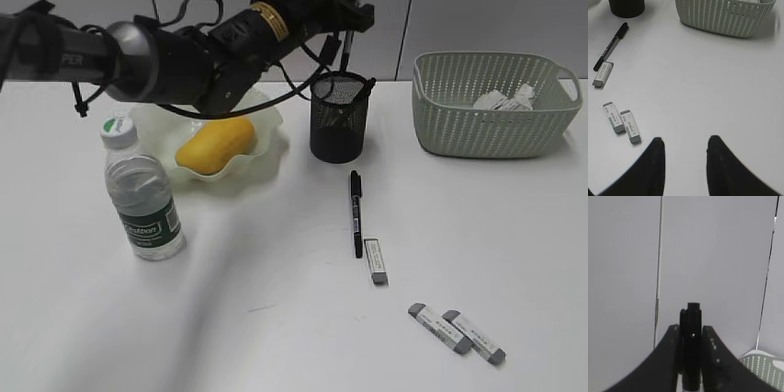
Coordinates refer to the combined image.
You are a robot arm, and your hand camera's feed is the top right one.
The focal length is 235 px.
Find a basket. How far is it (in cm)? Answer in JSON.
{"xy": [725, 14], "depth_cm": 45.8}
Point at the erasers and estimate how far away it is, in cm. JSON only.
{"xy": [620, 122], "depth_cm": 36.3}
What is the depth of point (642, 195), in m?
0.071
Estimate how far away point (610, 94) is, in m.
0.404
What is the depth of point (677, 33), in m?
0.501
